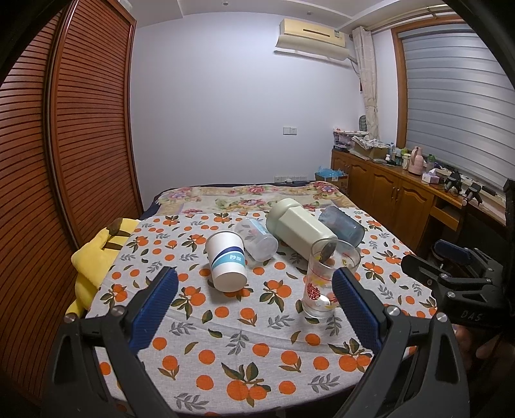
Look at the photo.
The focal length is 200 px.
> teleop here, will the paper cup fit between the pads at 10 cm open?
a. Yes
b. No
a
> In this picture, how far from the camera is the floral blanket at <319, 195>?
a. 49 cm
b. 69 cm
c. 99 cm
d. 142 cm
d
> Find which of the paper cup and the orange-print cloth at <244, 351> lies farther from the camera.
a. the paper cup
b. the orange-print cloth
a
